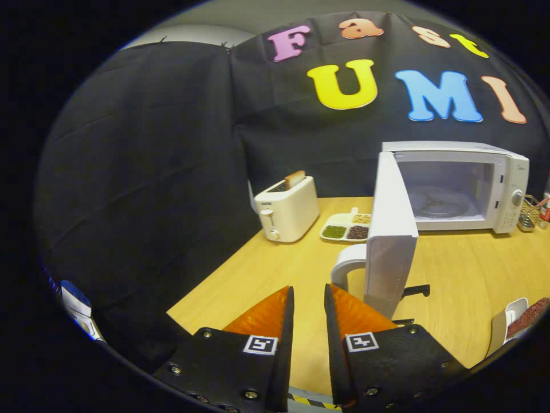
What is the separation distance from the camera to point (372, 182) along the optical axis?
2.399ft

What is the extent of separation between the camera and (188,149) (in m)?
0.720

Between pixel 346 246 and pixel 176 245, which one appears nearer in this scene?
pixel 346 246

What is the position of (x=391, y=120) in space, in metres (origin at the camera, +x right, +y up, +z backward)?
(0.454, 0.419, -0.581)

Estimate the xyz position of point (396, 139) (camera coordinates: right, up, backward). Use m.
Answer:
(0.481, 0.326, -0.603)

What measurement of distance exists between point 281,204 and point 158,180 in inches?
20.15

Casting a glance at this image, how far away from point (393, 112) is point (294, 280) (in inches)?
31.00

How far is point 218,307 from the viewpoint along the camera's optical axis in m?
0.342

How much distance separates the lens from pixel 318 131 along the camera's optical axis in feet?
2.503

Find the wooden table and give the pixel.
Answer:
(468,269)

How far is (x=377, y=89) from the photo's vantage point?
1.806 ft

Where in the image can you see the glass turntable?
[439, 204]

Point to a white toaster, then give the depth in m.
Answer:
(286, 209), 0.494 m

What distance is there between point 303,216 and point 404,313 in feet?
1.339

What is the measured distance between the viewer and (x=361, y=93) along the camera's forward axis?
597 millimetres

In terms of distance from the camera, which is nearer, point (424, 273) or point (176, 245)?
point (424, 273)

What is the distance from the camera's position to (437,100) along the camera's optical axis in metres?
0.404

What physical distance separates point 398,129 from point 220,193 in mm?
849

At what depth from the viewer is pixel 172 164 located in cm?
67.2

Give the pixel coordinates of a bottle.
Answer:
(548, 198)

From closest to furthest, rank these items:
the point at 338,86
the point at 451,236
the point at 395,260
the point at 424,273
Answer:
the point at 395,260
the point at 424,273
the point at 451,236
the point at 338,86

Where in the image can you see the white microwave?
(508, 189)

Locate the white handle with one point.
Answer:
[345,267]
